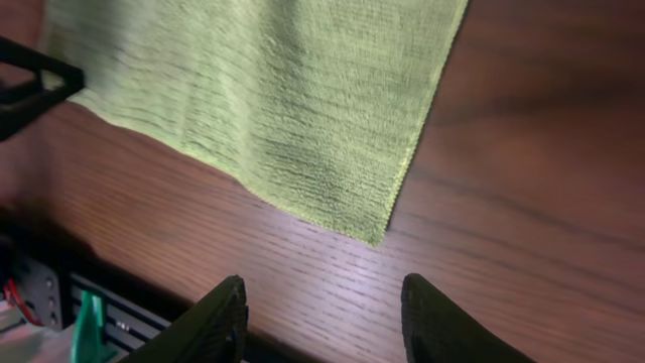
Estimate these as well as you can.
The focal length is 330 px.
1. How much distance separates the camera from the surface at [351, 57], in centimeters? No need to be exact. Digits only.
17
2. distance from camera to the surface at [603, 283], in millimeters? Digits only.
150
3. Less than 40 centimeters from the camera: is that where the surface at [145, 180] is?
yes
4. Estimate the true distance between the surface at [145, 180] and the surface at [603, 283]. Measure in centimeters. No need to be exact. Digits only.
29
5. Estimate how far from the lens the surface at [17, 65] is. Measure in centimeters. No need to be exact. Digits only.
20
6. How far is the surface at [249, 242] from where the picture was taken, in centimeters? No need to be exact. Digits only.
22
